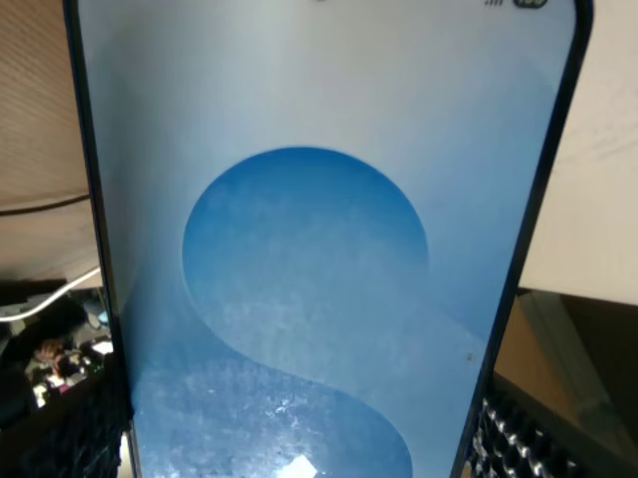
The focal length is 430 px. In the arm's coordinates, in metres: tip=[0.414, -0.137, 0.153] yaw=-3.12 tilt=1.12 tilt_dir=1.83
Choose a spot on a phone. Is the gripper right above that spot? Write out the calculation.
Phone: at (320, 133)
Where the gripper would land: (295, 392)
Offset right in the image: about 0.025 m
Offset up in the image: about 0.030 m
Image right, in the arm's axes = (cos(yaw), sin(yaw)) = (cos(-3.12), sin(-3.12)) = (-1.000, -0.022)
Image up, in the arm's axes = (-sin(yaw), cos(yaw)) = (0.022, -1.000)
Move = offset right * image right + offset up * image up = 0.025 * (-1.000, -0.022) + 0.030 * (0.022, -1.000) = (-0.024, -0.031) m
Goal = tip + move = (0.414, -0.137) + (-0.024, -0.031) = (0.390, -0.168) m
Distance to move = sqrt((-0.024)^2 + (-0.031)^2) = 0.039 m
Lined up (within 0.02 m)? 0.039 >= 0.02, so no
